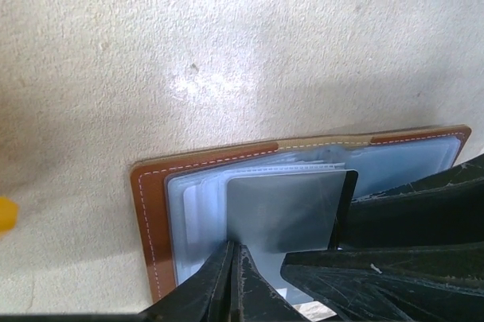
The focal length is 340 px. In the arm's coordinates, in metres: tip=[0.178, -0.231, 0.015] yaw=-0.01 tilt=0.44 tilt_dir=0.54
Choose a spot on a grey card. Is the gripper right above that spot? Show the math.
Grey card: at (282, 207)
Where the gripper would land: (224, 232)
Offset right in the image ≈ 0.024 m
Offset up in the image ≈ 0.015 m
Image right, in the arm's axes = (cos(yaw), sin(yaw)) = (cos(-0.01), sin(-0.01)) = (1.000, -0.010)
Image up, in the arm's axes = (-sin(yaw), cos(yaw)) = (0.010, 1.000)
Move = offset right × image right + offset up × image up = 0.024 × (1.000, -0.010) + 0.015 × (0.010, 1.000) = (0.024, 0.015) m
New position = tip + move = (0.178, -0.231) + (0.024, 0.015) = (0.202, -0.216) m
Length of the move = √(0.024² + 0.015²) = 0.028 m
Lined up (within 0.02 m)? 0.028 ≥ 0.02, so no
